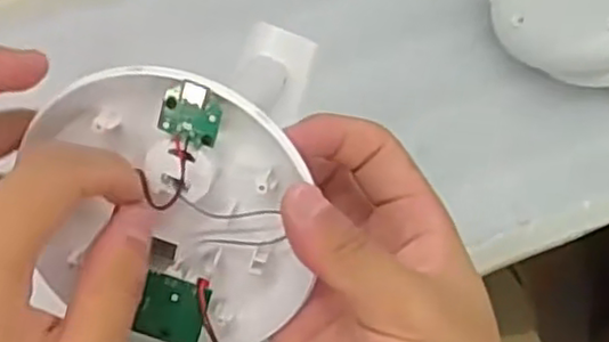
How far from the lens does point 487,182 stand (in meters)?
0.462

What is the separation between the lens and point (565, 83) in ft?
1.605

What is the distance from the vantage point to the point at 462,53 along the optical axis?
0.502 meters

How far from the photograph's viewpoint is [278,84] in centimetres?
36.6

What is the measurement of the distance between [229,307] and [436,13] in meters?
0.305

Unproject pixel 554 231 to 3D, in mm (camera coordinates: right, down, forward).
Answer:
(152, 37, 442)

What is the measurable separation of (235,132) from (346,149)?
0.039 metres

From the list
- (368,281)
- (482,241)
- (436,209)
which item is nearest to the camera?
(368,281)

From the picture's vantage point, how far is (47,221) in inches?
8.57

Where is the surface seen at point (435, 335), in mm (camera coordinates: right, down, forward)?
(40, 51, 225)

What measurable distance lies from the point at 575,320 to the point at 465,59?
0.791 metres

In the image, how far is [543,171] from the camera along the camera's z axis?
46.3 centimetres

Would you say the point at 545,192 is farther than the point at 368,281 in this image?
Yes

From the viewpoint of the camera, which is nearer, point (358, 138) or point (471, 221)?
point (358, 138)

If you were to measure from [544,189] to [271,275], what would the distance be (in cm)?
24.4

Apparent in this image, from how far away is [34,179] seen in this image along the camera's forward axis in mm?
218

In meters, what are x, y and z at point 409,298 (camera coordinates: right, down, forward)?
(0.033, 0.039, 0.226)

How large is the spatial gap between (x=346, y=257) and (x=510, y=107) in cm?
28.6

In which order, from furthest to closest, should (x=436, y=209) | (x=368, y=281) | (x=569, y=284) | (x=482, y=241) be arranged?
1. (x=569, y=284)
2. (x=482, y=241)
3. (x=436, y=209)
4. (x=368, y=281)

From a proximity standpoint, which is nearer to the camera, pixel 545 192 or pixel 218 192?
pixel 218 192

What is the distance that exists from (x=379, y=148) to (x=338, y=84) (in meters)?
0.238

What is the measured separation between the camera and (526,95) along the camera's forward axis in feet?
1.600

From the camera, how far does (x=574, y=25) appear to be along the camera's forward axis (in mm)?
458
